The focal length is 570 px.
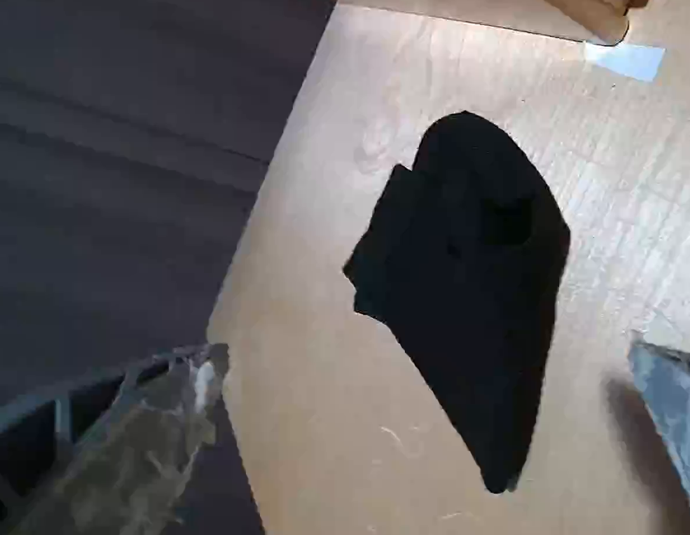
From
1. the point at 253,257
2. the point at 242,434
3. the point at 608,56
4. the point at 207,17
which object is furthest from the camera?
the point at 207,17

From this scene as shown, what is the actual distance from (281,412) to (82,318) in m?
0.80

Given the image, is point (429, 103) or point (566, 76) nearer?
point (566, 76)

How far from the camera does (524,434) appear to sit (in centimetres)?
22.5

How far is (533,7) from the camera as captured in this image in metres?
0.22

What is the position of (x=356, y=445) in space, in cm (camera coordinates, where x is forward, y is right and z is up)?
(33.3, 0.5, -10.2)

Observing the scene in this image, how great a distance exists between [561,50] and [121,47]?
0.88 m

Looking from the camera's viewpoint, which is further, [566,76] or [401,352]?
[401,352]

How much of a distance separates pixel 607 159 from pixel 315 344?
24.6cm

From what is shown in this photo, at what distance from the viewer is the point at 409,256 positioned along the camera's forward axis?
1.012 feet

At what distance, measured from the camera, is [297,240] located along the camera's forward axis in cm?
46.6

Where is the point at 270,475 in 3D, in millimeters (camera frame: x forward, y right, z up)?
(422, -54, -149)

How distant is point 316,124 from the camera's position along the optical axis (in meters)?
0.48

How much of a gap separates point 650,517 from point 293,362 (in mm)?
287

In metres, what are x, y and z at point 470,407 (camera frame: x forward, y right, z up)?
(0.248, 0.053, -0.062)

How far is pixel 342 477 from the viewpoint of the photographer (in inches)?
13.39

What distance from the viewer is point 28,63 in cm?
90.1

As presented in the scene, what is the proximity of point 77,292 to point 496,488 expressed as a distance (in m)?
1.00

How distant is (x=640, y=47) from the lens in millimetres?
207

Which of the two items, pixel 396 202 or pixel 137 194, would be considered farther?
pixel 137 194

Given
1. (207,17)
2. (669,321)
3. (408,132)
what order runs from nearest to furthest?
1. (669,321)
2. (408,132)
3. (207,17)

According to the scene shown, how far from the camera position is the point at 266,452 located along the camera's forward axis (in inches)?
17.11

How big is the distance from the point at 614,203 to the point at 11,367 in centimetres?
115.3
